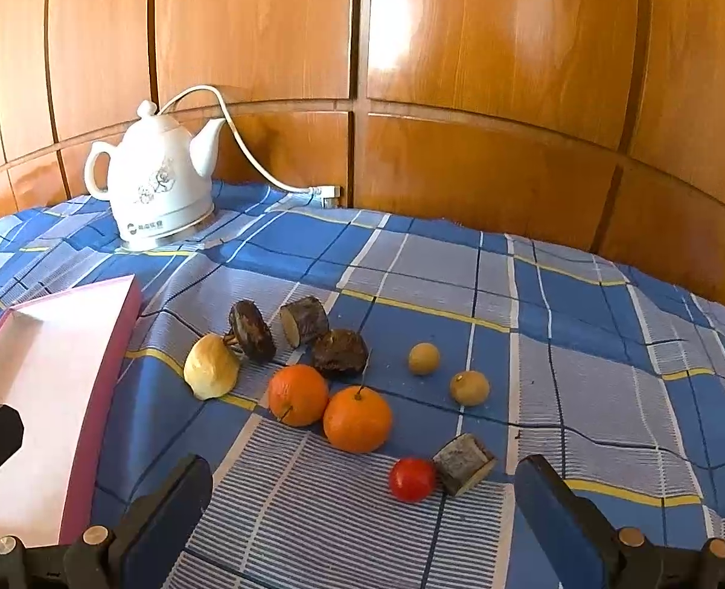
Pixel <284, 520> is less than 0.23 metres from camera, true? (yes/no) Yes
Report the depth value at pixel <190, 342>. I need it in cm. ~28.1 centimetres
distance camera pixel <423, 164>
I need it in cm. ~51.7 centimetres
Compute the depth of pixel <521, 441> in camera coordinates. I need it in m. ~0.227 metres
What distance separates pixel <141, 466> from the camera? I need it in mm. ~174 millimetres
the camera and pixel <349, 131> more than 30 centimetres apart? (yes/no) Yes
